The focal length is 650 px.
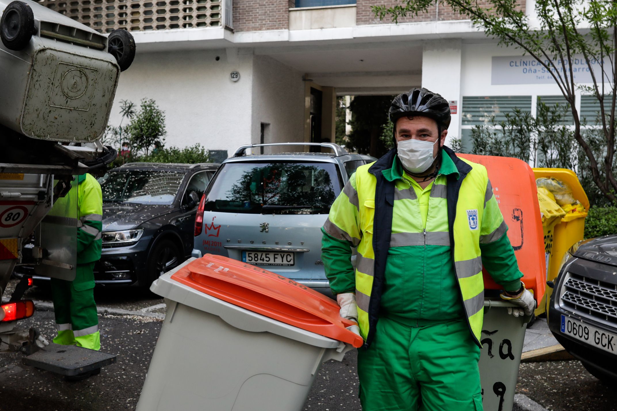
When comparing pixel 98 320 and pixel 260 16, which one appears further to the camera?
pixel 260 16

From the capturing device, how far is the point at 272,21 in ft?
54.4

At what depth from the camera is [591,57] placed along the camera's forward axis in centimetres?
891

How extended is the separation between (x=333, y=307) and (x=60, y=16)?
220 cm

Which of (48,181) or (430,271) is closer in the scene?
(430,271)

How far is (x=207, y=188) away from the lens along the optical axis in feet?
20.3

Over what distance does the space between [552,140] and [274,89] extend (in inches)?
349

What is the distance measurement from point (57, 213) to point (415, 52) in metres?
13.4

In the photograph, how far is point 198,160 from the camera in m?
16.4

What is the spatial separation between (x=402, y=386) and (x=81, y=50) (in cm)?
225

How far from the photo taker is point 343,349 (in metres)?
2.18

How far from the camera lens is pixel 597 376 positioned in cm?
404

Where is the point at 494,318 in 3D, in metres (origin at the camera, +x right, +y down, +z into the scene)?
(0.84, 0.51, 2.93)

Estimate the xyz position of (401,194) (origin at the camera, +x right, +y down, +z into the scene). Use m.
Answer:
(0.37, -0.04, 2.56)

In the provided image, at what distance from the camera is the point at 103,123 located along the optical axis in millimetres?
3497

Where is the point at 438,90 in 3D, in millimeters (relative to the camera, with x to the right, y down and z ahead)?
(3117, -2752, 15654)

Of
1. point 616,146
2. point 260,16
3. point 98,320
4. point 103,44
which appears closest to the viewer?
point 103,44

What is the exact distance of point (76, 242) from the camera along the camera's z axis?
185 inches

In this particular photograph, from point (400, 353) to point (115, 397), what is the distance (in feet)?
8.77

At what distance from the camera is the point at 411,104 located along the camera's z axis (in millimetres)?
2632

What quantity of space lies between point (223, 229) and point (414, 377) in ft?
12.0

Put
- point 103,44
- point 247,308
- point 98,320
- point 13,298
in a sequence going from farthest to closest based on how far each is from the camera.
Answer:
point 98,320 → point 13,298 → point 103,44 → point 247,308

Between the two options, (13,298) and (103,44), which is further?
(13,298)
